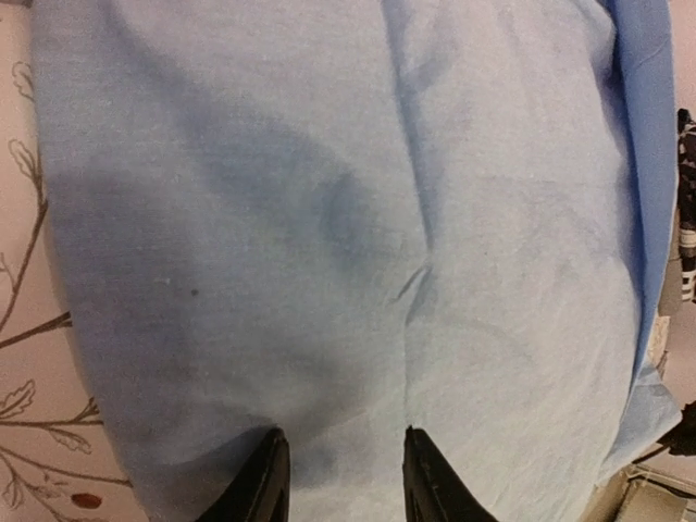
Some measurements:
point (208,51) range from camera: 7.5 cm
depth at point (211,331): 8.3 cm
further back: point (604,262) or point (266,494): point (604,262)
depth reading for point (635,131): 19.6 cm
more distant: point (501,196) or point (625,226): point (625,226)
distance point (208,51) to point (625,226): 26.5 cm
